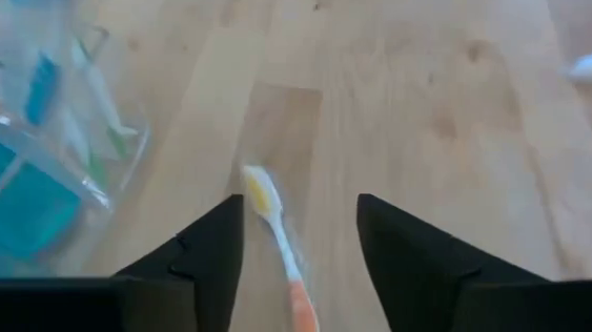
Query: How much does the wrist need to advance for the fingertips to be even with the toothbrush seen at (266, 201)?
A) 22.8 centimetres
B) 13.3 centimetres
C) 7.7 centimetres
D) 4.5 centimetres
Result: C
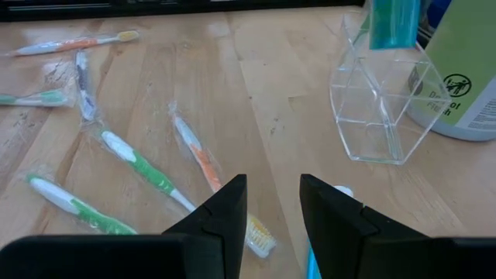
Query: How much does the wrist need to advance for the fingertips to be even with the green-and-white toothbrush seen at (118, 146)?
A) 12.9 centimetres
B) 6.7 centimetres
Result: A
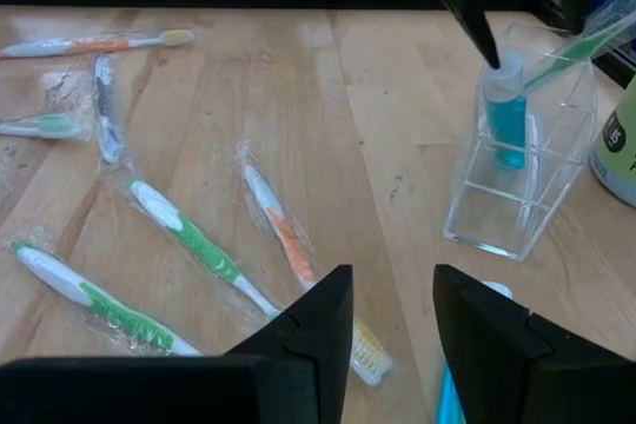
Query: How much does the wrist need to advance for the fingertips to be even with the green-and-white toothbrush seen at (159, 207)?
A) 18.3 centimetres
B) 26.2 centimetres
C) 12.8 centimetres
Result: C
